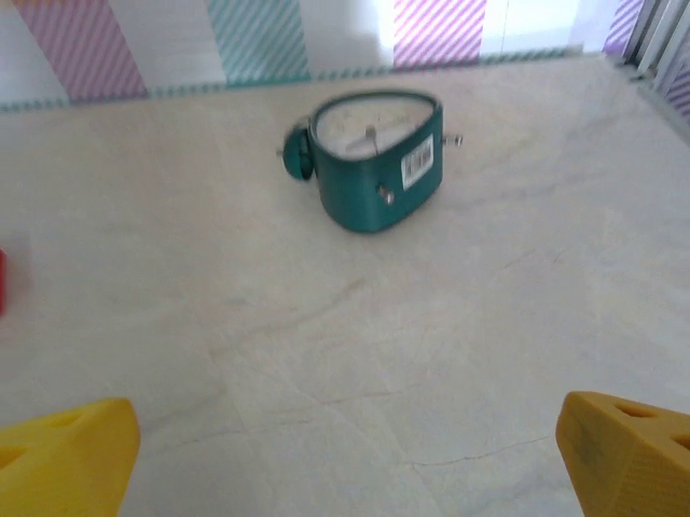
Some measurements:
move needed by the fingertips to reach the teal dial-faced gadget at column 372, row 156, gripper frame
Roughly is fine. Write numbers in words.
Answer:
Right: two centimetres; up: two centimetres; forward: seventeen centimetres.
